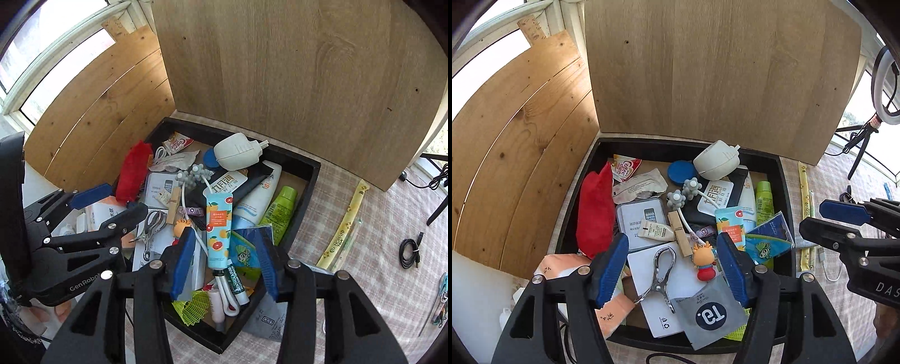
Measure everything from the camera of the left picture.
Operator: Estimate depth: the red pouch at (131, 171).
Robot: Looks like 26.1 cm.
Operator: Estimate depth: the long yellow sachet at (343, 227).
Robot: Looks like 22.4 cm.
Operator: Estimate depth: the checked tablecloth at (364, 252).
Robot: Looks like 20.3 cm.
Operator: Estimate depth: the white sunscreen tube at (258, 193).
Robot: Looks like 26.0 cm.
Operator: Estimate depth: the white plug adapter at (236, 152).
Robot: Looks like 24.4 cm.
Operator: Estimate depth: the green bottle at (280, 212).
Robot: Looks like 24.8 cm.
